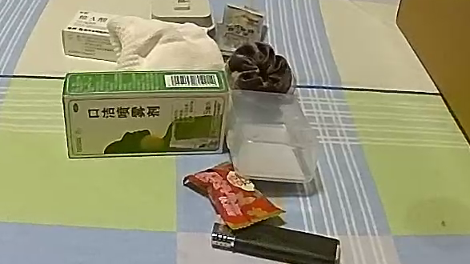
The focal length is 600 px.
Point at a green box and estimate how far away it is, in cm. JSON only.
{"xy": [143, 114], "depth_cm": 40.9}
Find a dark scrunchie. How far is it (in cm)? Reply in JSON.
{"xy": [259, 66], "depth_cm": 47.2}
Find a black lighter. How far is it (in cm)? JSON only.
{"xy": [275, 246], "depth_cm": 37.1}
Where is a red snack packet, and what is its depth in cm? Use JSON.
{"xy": [238, 196], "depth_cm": 38.9}
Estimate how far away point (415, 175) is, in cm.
44.2
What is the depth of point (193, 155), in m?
0.439
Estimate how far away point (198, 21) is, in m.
0.531
